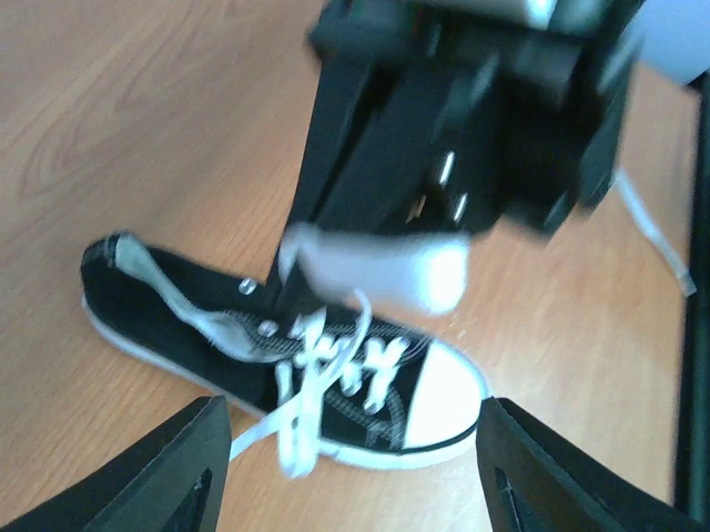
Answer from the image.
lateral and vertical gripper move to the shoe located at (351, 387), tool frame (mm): left: 1; down: 99
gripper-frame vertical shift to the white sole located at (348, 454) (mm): down: 133
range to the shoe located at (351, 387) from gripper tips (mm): 163
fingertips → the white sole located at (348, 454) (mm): 173
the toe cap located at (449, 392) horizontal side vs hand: right
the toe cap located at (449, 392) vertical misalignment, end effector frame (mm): down: 110
